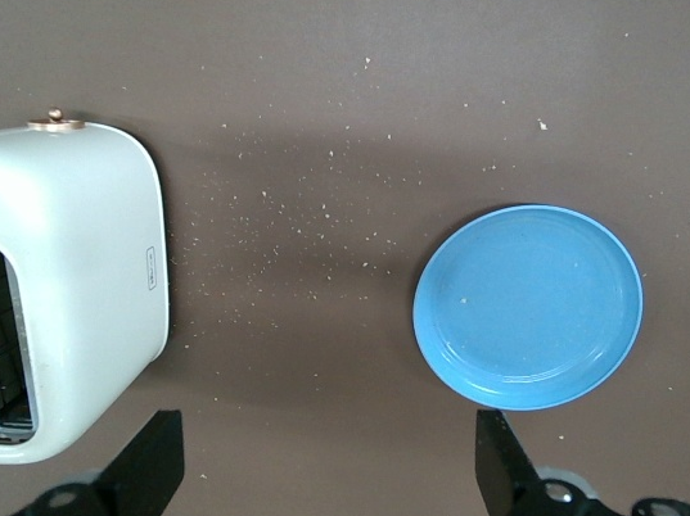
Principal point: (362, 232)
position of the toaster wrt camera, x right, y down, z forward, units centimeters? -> (-18.9, 2.4, 30.5)
